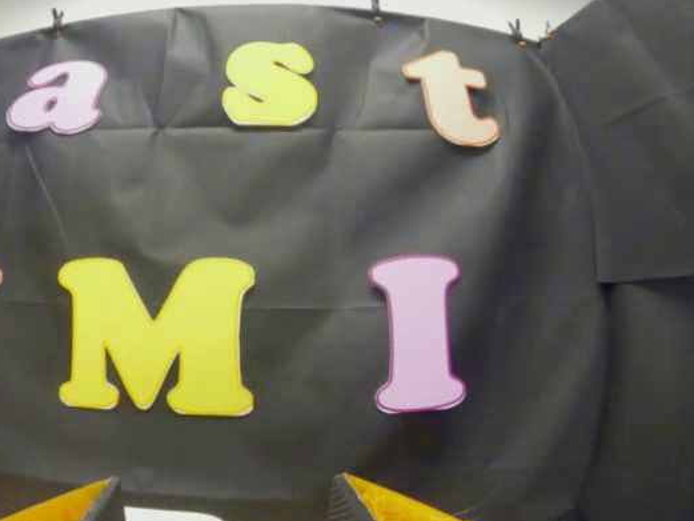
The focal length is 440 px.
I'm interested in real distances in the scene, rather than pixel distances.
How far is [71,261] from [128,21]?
70.6cm

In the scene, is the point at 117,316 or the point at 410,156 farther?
the point at 410,156

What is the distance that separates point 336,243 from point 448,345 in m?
0.282

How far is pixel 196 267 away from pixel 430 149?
51.3 centimetres

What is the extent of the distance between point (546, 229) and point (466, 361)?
0.345 metres

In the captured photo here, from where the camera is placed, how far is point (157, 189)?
2.354ft

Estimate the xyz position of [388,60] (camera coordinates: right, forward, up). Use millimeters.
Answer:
(124, 871, 512)

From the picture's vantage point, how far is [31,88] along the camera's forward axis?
70.6cm

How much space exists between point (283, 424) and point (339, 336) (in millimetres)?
193

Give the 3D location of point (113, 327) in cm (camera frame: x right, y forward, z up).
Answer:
(-39.1, 63.4, -12.5)

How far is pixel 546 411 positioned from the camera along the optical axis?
73.1cm

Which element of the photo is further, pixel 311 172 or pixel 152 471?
pixel 311 172

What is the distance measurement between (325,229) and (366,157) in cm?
18.4

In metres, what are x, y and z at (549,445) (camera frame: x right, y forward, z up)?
(0.444, 0.718, -0.394)

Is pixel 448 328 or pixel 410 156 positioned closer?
pixel 448 328

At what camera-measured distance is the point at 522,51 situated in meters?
0.908

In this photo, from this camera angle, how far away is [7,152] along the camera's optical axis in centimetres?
65.8

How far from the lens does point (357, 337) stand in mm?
709

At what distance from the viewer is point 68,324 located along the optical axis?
616 mm

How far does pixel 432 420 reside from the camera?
0.699 m

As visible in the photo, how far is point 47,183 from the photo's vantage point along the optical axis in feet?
2.182
